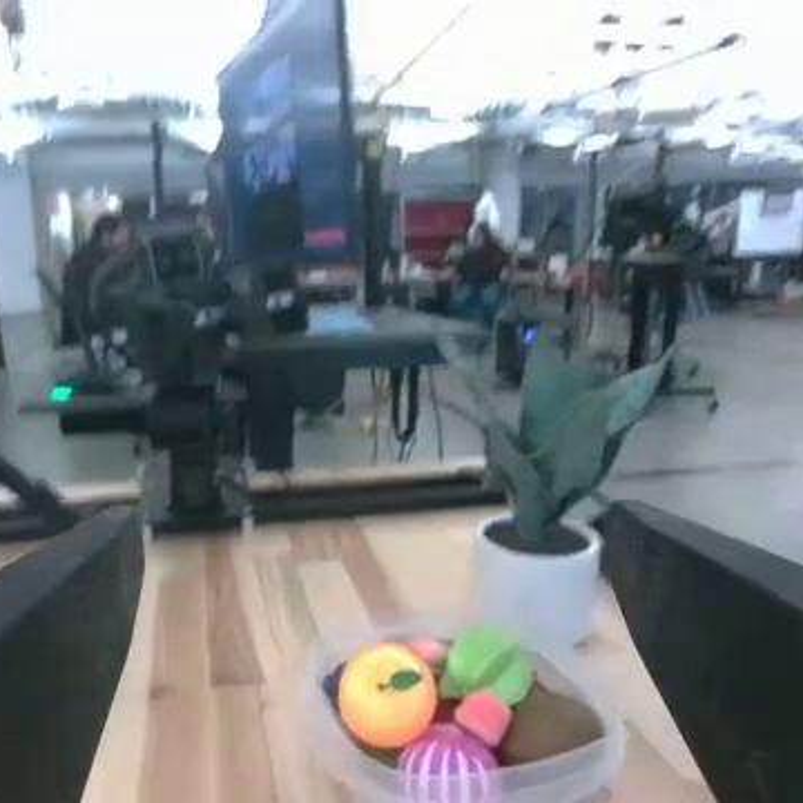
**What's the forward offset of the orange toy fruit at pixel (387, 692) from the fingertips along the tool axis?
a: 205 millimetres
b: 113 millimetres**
a

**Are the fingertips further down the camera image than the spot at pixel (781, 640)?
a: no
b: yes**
a

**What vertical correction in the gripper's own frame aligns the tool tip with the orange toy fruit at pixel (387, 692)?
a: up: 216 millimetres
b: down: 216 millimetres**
b

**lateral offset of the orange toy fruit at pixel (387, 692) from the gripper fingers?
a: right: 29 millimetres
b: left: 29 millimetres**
a

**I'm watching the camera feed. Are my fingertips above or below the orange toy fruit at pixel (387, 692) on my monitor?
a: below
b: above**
b

